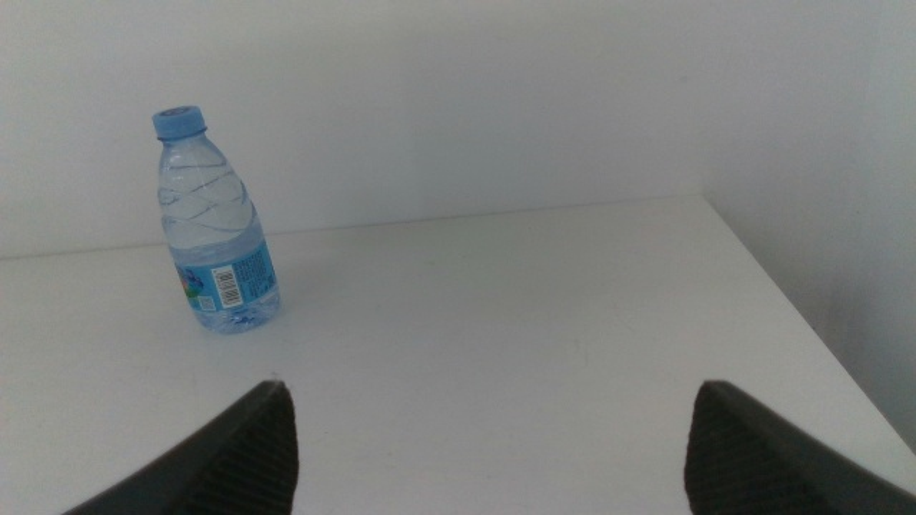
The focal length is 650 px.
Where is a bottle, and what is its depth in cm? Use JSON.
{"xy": [211, 223], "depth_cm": 45.9}
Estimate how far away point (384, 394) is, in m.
0.41
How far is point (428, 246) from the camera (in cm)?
60.2
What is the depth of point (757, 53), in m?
0.58
